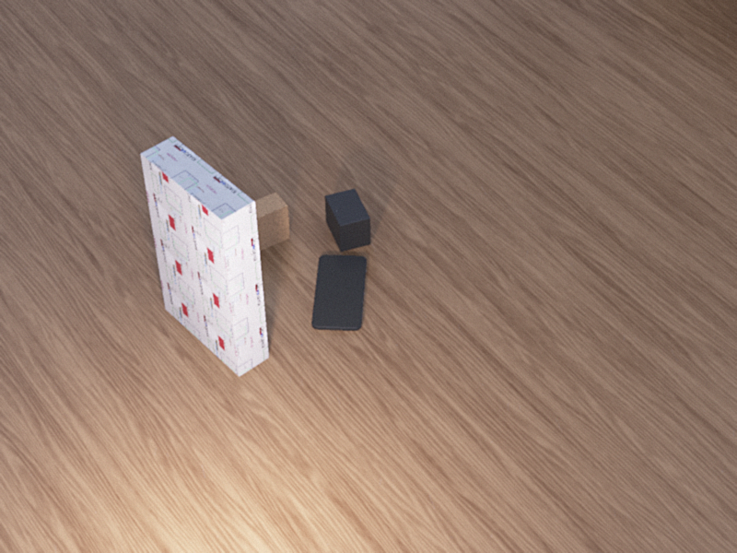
What is the Euclidean distance between the phone seen at (339, 292) and the box seen at (347, 219)? Use m. Tell me briefly.
Somewhere around 0.12 meters.
Could you estimate how far the phone seen at (339, 292) is from the camera? Use m. Answer in a sentence.
I'd say 2.23 meters.
How far off is the surface at (345, 314) from the surface at (331, 205)? Use m. Tell me briefly.
Roughly 0.20 meters in a straight line.
Is the surface at (345, 314) out past 1.5 meters from the camera?
Yes
how far is the surface at (323, 259) from the surface at (259, 284) in real life
Use m. Answer in a sentence.
The distance is about 0.27 meters.
